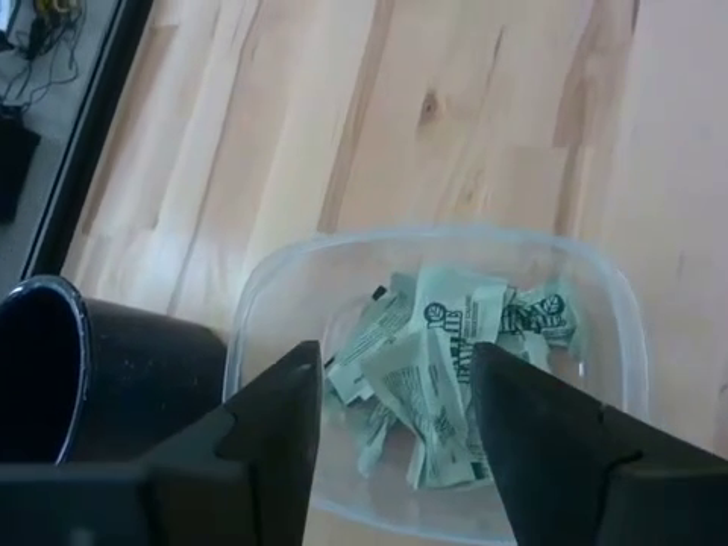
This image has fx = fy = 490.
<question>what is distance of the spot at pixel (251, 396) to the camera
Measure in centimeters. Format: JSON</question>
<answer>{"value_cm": 7.7}</answer>
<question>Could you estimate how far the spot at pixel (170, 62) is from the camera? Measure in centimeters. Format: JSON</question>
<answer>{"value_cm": 36.1}</answer>
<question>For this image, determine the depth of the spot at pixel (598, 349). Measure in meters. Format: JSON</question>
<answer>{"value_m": 0.177}</answer>
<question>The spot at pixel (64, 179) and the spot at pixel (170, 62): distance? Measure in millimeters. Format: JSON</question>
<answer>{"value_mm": 118}</answer>
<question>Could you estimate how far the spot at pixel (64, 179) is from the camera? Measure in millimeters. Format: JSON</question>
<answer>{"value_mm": 362}</answer>
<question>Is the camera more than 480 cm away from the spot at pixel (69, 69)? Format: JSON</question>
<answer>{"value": false}</answer>
